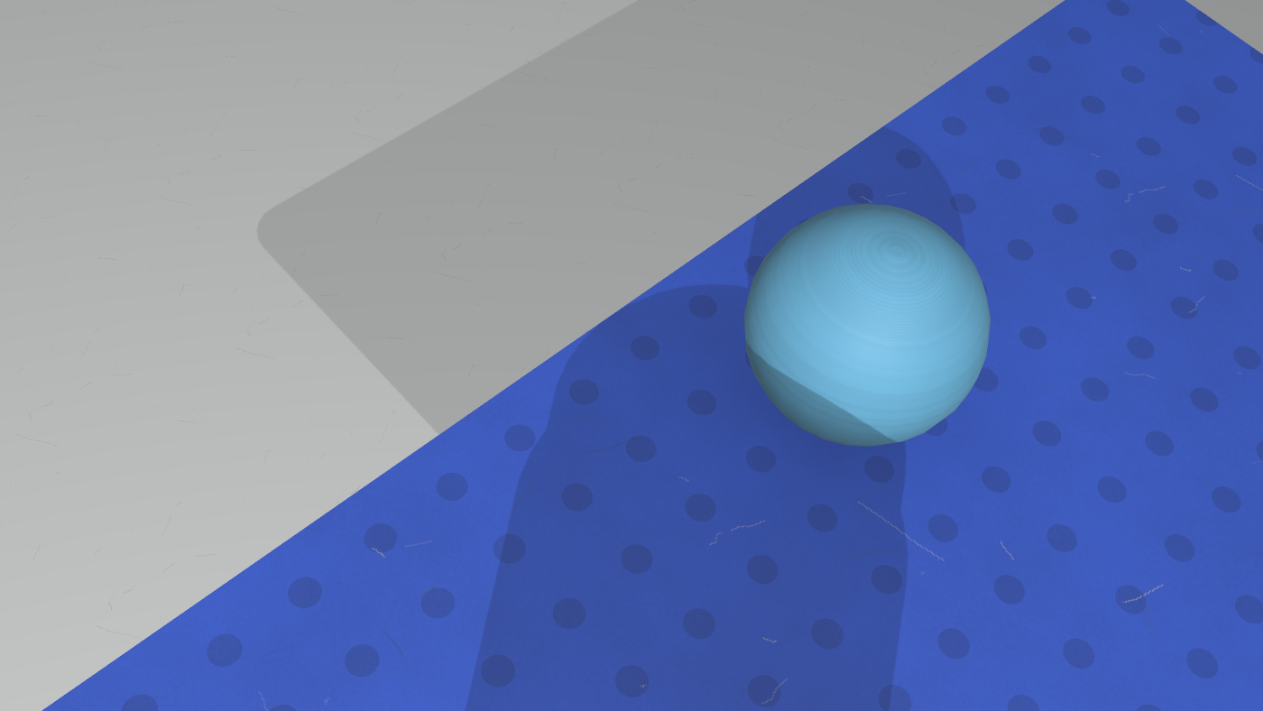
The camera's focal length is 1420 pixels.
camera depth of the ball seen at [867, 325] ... 0.305 m
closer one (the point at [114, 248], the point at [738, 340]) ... The point at [738, 340]
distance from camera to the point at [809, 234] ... 0.320 m
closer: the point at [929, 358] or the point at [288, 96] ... The point at [929, 358]
